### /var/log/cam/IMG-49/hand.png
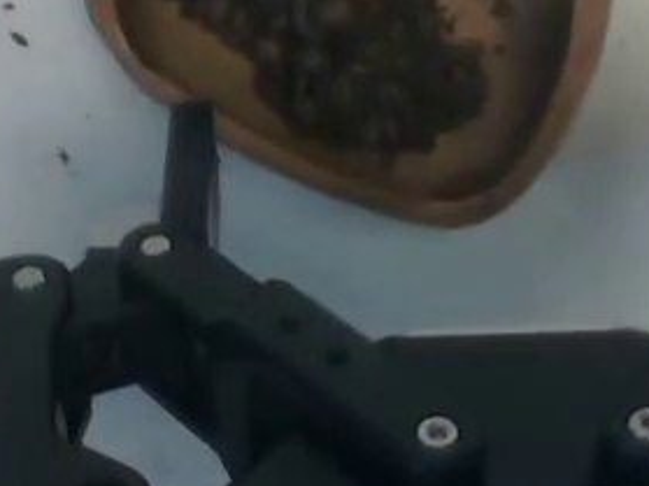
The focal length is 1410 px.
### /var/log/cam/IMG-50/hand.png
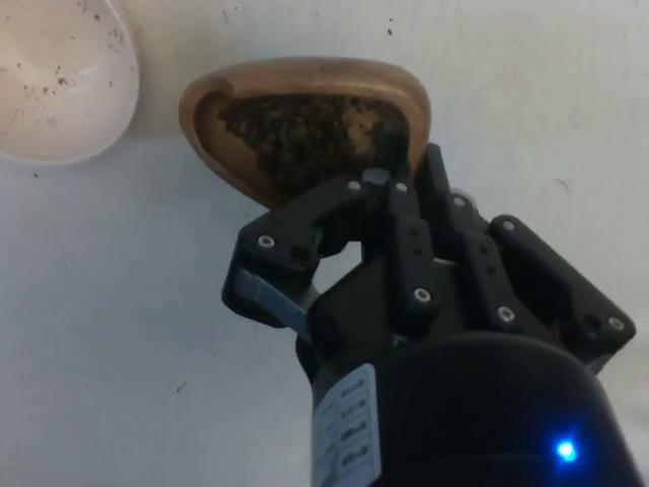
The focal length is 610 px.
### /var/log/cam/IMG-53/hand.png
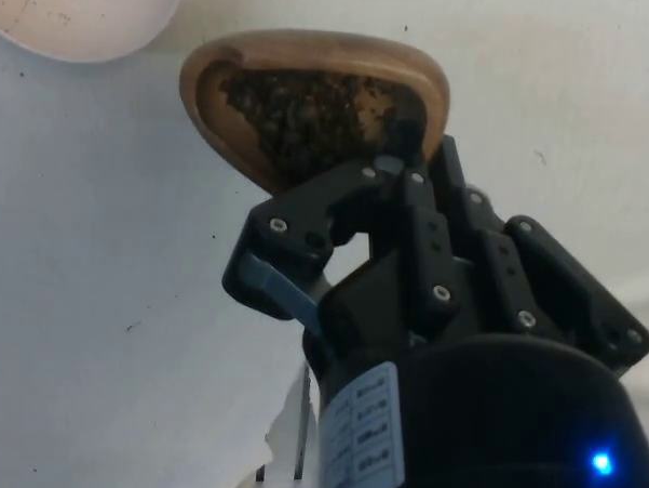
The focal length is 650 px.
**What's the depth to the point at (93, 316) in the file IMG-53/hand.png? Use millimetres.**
546 mm

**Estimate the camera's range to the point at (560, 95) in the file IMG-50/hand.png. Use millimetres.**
392 mm

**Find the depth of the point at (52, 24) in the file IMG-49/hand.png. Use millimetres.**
284 mm

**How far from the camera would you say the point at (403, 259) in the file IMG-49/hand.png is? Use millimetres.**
316 mm

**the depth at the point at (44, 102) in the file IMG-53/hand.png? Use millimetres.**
434 mm

